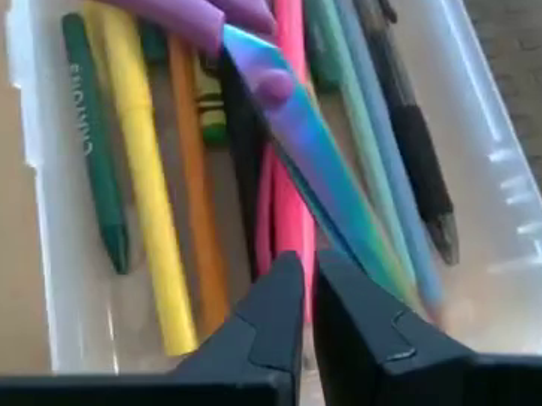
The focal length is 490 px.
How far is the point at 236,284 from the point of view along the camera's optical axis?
0.473 feet

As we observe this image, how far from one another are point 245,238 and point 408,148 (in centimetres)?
6.5

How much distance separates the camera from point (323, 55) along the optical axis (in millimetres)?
171

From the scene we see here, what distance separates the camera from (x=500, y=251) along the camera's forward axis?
0.161m

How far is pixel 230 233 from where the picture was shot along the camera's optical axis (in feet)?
0.482

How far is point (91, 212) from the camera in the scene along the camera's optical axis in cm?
15.0

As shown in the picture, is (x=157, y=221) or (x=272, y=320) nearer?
(x=272, y=320)

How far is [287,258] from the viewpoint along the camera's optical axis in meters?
0.099

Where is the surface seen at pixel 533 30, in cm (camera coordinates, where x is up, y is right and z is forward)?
(7.2, 10.9, 20.1)

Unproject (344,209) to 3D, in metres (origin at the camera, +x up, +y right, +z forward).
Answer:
(-0.002, 0.020, 0.137)

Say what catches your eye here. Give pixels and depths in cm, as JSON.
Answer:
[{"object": "pink pen", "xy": [293, 223], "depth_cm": 13.7}]

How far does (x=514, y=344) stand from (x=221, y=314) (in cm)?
9.1

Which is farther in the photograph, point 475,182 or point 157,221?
point 475,182

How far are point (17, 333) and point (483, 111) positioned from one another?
16.4cm

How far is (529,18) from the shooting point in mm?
203

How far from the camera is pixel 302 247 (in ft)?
0.444

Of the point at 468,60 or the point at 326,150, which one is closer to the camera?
the point at 326,150

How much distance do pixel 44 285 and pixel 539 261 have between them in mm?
153
